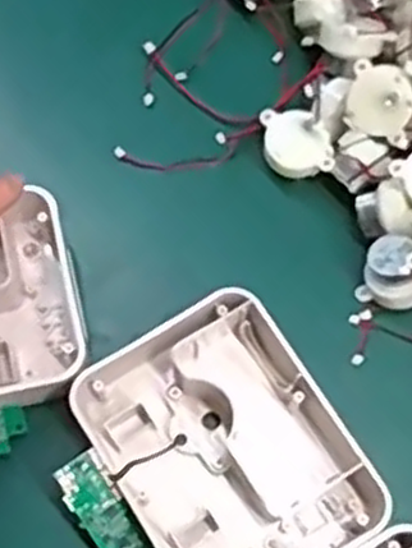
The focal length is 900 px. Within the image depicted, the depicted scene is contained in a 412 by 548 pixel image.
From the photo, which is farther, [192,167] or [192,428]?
[192,167]

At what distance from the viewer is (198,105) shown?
1.617 feet

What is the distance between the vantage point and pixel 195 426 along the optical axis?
0.43 metres

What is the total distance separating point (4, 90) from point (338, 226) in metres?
0.20

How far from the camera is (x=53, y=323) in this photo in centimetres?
44.7

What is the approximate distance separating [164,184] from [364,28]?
0.13 m

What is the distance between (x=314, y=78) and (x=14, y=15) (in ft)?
0.58

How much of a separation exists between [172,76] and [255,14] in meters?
0.06

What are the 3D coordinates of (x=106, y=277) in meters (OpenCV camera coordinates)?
(-0.051, 0.002, 0.464)

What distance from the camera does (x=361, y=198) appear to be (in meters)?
0.45

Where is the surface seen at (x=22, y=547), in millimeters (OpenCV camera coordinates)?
(-91, 136, 436)

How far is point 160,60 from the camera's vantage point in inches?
19.55

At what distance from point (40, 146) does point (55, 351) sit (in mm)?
118

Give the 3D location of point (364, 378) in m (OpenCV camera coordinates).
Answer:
(0.078, 0.052, 0.446)

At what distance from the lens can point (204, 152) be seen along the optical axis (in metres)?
0.48

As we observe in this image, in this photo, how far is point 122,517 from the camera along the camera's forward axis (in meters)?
0.40

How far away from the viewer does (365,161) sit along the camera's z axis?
0.45m

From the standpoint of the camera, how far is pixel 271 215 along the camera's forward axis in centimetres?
47.2

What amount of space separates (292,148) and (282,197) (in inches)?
1.10

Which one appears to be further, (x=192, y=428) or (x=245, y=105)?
(x=245, y=105)

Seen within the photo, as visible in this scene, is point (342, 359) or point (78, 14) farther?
point (78, 14)
